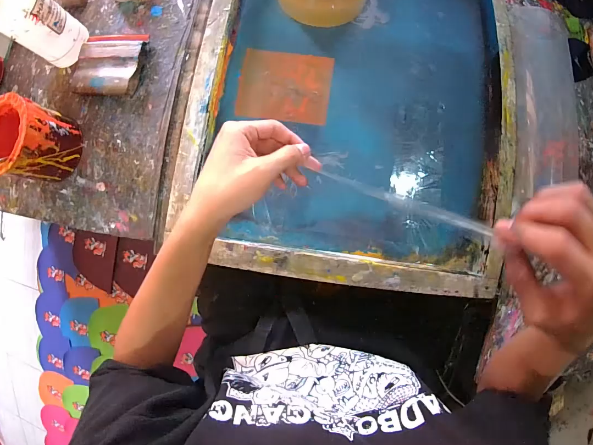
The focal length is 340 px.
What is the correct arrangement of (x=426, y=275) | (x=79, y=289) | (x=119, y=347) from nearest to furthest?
1. (x=119, y=347)
2. (x=426, y=275)
3. (x=79, y=289)

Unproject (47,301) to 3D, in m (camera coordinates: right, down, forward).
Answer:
(-0.959, 0.312, 1.023)

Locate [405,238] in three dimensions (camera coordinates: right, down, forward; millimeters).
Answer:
(148, 21, 441)

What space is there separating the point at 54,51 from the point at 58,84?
2.99 inches

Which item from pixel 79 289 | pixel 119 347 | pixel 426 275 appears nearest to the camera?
pixel 119 347

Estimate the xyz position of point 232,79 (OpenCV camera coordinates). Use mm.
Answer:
(-86, -197, 429)

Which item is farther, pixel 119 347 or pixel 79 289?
pixel 79 289

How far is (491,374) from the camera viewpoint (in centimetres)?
34.5

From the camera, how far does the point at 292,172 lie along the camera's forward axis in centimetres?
35.4

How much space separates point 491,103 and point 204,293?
0.521m

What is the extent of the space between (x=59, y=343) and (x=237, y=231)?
3.733 ft

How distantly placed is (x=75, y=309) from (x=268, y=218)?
3.359 ft

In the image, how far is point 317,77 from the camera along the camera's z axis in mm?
431

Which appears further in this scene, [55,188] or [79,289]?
[79,289]

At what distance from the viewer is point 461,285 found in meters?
0.406

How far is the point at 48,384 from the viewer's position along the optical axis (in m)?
1.029

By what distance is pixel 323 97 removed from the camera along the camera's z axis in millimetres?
430

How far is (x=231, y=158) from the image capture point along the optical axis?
293 mm

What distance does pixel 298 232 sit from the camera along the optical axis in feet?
1.442

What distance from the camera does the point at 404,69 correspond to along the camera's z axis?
16.92 inches

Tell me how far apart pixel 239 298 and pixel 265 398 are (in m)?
0.193

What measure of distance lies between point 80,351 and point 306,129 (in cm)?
119.5
